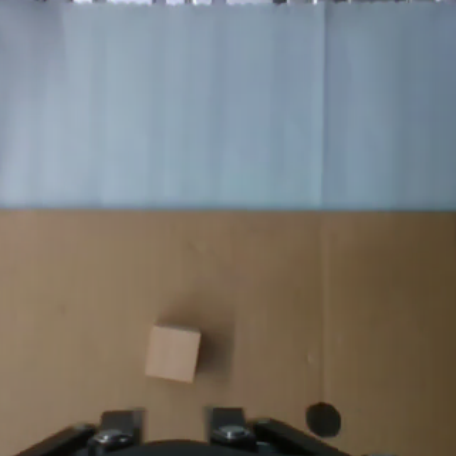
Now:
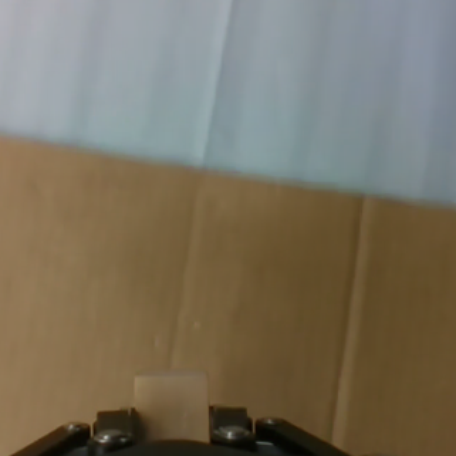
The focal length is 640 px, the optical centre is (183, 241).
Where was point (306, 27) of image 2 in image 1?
[388, 80]
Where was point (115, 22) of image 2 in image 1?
[232, 102]
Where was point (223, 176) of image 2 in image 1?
[340, 214]
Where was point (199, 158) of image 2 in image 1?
[317, 202]
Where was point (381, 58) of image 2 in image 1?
[455, 96]
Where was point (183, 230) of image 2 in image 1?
[314, 263]
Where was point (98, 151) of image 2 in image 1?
[234, 208]
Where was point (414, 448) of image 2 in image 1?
out of view
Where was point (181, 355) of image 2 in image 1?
[328, 364]
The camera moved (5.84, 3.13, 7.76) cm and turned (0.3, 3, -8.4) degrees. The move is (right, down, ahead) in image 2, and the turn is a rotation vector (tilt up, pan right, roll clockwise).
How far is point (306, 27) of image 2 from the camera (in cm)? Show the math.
Same point in image 1: (388, 80)
Lens distortion: small
Without the rotation = (388, 80) rotated by (-0.3, -3, 8.4) degrees = (372, 115)
Parallax in y = 115 − 27 = 88 px
Pixels from centre = 115 − 241 = -126 px
Depth = (focal length × move down − pixels from centre × move ahead) / parallax = (640 × 3.13 − (-126) × 7.76) / 88 = (2003.2 − (-977.76)) / 88 = 2980.96 / 88 = 33.9 cm
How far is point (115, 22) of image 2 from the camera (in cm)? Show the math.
Same point in image 1: (232, 102)
Lens distortion: small
Without the rotation = (232, 102) rotated by (-0.3, -3, 8.4) degrees = (218, 112)
Parallax in x = 218 − 115 = 103 px
Pixels from centre = 218 − 183 = 35 px
Depth = (focal length × move right − pixels from centre × move ahead) / parallax = (640 × 5.84 − 35 × 7.76) / 103 = (3737.6 − 271.6) / 103 = 3466 / 103 = 33.7 cm
